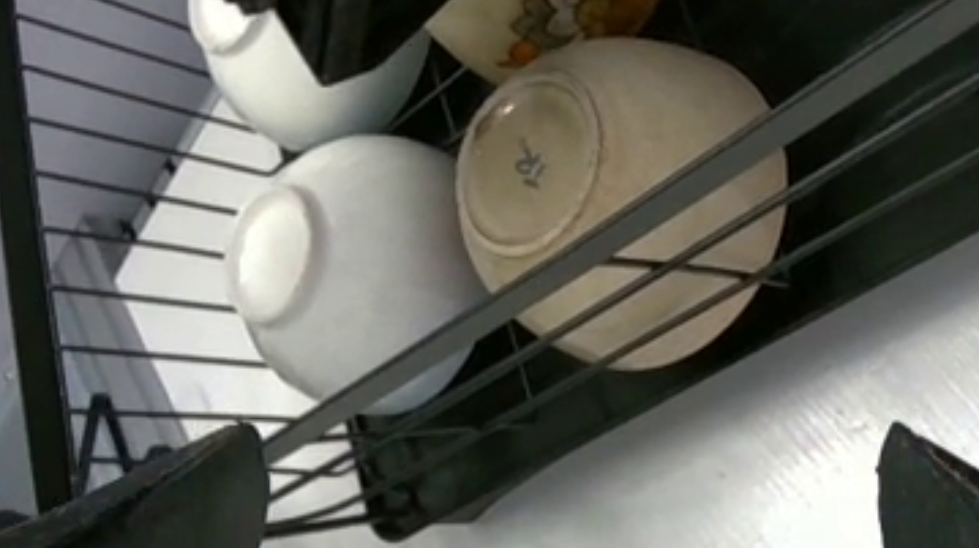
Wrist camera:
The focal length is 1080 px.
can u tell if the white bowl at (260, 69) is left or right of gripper left
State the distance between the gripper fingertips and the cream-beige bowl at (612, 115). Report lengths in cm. 19.4 centimeters
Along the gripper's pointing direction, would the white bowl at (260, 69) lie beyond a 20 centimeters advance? yes
